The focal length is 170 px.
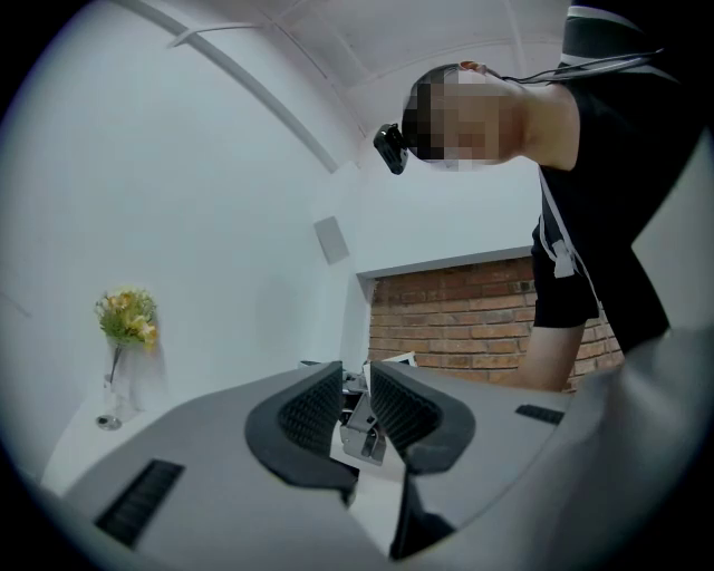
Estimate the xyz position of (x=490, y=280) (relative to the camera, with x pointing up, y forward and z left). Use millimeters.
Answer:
(14, 610, -575)

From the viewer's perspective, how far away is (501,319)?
53.8 cm

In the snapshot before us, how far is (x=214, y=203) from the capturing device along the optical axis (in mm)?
437

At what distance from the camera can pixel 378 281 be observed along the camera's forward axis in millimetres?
926

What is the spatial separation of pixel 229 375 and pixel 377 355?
622mm

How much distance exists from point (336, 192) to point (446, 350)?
3.115ft

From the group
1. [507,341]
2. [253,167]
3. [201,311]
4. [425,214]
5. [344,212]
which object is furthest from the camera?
[344,212]

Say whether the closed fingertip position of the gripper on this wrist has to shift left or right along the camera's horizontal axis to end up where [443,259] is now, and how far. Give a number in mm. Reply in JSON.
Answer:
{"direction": "right", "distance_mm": 341}

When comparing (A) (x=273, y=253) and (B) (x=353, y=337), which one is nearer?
(A) (x=273, y=253)

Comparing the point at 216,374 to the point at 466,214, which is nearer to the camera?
the point at 216,374

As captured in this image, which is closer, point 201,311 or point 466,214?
point 201,311

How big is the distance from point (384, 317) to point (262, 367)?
0.584m

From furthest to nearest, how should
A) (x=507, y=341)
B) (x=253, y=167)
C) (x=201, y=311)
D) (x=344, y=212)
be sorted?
1. (x=344, y=212)
2. (x=253, y=167)
3. (x=507, y=341)
4. (x=201, y=311)

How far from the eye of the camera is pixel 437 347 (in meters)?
0.643

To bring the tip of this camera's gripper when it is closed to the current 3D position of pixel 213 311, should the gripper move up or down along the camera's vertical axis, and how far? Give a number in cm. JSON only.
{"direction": "down", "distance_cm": 3.3}

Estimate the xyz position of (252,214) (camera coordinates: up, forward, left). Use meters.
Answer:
(0.266, 0.560, 0.396)

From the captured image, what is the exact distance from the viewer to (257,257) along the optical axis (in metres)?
0.569

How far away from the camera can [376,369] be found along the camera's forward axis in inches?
4.05

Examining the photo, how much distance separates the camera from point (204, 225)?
1.353ft

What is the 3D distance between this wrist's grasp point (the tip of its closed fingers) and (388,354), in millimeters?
711

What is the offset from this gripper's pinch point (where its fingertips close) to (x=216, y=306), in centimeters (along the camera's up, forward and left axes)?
(-1.6, 32.5, 44.0)

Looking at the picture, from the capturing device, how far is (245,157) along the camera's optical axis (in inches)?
20.56

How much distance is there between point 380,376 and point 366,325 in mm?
763

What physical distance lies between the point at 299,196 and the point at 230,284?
1.783 feet

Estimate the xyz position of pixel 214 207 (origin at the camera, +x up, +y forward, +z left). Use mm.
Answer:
(255, 438, 473)

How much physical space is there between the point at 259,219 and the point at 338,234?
360 millimetres

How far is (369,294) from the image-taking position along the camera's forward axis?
2.951 ft
